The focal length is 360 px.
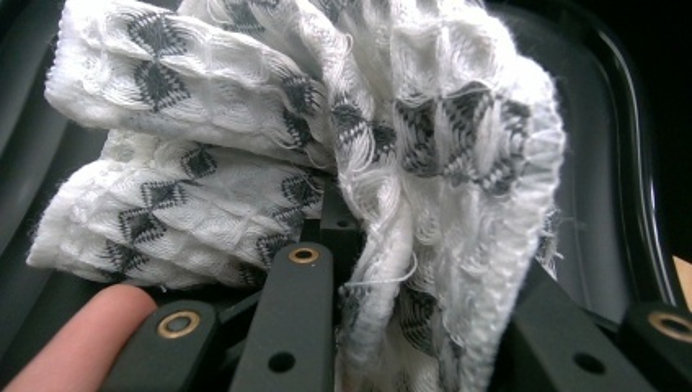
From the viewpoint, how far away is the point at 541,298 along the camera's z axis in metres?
0.06

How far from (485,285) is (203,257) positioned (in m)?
0.09

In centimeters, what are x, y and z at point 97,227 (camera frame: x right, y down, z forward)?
(-7.1, 0.9, 10.0)

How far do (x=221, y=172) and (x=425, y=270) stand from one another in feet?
0.23

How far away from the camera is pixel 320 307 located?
0.200 ft

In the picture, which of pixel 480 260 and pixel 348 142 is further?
pixel 348 142

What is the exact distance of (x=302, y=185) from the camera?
11.6 centimetres

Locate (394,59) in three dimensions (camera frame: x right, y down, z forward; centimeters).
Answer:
(1.0, -3.0, 7.7)

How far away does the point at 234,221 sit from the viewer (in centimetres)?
11.0

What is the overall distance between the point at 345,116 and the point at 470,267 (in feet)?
0.15

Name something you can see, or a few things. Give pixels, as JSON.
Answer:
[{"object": "cloth", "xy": [327, 154]}]

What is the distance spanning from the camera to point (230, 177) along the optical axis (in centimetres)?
11.2

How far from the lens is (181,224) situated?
0.10 meters

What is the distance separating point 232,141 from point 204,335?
0.186ft

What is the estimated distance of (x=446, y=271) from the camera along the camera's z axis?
2.72 inches

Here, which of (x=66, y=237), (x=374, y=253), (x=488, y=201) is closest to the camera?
(x=488, y=201)

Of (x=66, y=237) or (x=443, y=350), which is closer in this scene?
(x=443, y=350)

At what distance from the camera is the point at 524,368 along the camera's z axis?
0.178ft
